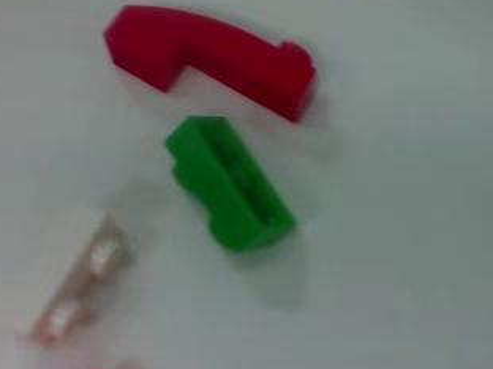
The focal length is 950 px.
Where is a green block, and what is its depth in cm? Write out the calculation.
Pixel: (217, 167)
Edge pixels: (183, 122), (265, 244)
Apparent size = sqrt((265 - 183)^2 + (244 - 122)^2) = 147 px
Real size: about 3.3 cm
Distance = focal length * real size / apparent size = 950 * 3.3 / 147 = 21.3 cm
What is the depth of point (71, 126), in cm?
23.1
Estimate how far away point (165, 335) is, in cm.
21.5
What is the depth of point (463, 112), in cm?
23.3
